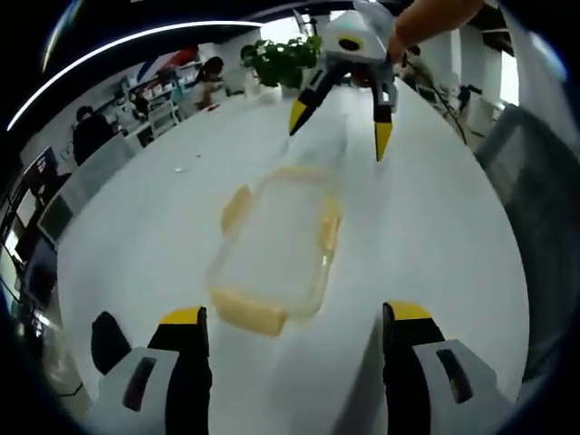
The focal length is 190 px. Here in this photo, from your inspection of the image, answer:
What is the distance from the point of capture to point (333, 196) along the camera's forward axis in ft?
0.735

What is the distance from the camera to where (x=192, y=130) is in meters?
0.583

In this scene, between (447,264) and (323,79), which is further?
(323,79)

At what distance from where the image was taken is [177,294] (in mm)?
158

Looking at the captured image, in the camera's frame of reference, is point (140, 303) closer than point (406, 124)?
Yes

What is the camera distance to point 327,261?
167mm

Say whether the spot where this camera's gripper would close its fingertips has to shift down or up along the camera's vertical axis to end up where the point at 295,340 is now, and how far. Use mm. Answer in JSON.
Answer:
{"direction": "down", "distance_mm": 41}

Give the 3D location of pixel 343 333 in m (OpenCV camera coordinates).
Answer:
(0.037, 0.085, 0.122)

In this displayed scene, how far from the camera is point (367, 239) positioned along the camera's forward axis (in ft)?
0.578

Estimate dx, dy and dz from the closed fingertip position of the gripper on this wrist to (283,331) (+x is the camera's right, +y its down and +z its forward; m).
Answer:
(-0.006, 0.036, 0.005)

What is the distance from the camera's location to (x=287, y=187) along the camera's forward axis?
247 millimetres

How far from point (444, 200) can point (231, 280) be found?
26.5 centimetres

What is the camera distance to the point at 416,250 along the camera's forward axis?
0.157 m

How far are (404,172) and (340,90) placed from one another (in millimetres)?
688

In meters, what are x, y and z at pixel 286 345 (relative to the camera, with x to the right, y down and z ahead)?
(-0.006, 0.095, 0.121)

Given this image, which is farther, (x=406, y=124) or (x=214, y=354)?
(x=406, y=124)

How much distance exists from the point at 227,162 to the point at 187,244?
181 millimetres

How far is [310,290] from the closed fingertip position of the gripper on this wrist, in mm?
32

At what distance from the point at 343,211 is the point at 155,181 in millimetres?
400

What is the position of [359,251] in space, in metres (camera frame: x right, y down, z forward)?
(0.059, 0.031, 0.169)

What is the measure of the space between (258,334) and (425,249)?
6.66 inches

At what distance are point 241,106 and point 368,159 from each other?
2.220ft

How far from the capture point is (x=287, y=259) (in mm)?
174

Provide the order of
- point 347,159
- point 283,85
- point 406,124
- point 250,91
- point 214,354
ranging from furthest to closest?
point 250,91
point 283,85
point 406,124
point 347,159
point 214,354

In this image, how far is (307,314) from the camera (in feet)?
0.448

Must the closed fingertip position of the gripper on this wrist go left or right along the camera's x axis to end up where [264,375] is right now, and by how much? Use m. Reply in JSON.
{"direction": "left", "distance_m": 0.020}

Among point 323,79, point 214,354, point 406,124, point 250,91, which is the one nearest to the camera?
point 214,354
